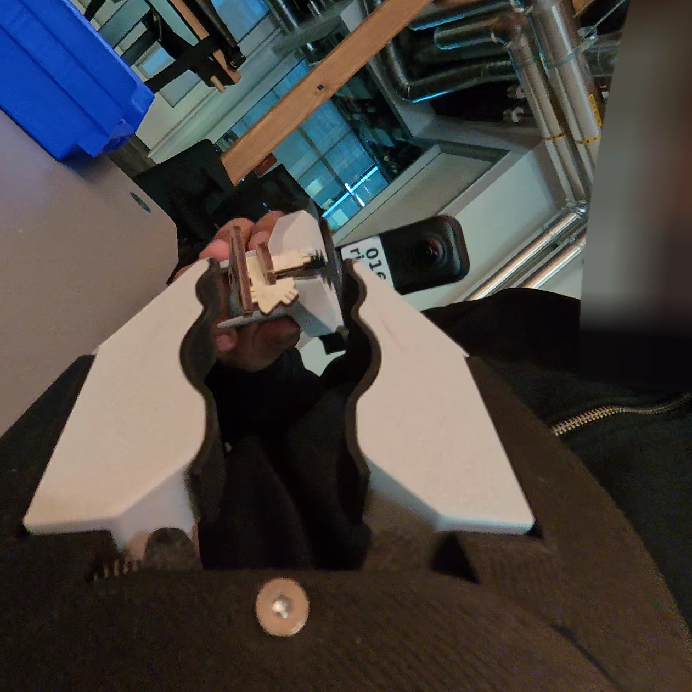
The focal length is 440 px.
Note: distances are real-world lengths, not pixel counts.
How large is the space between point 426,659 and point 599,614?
2.4cm

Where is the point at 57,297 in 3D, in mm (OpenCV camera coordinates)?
(-155, -27, 215)

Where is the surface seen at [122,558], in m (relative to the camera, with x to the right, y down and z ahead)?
(-0.033, 0.030, 0.062)

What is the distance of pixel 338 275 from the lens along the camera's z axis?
262 millimetres

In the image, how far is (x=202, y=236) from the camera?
233.6cm

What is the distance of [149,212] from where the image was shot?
20.41 inches

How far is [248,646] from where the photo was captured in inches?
1.94

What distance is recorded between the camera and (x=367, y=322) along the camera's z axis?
0.105 m

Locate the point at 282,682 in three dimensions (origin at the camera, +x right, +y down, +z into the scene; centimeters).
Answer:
(-0.7, 3.3, 4.8)

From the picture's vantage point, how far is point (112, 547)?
59 mm

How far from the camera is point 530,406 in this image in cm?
29.0

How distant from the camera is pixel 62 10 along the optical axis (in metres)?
0.298

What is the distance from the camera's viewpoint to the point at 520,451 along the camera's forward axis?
7.9cm
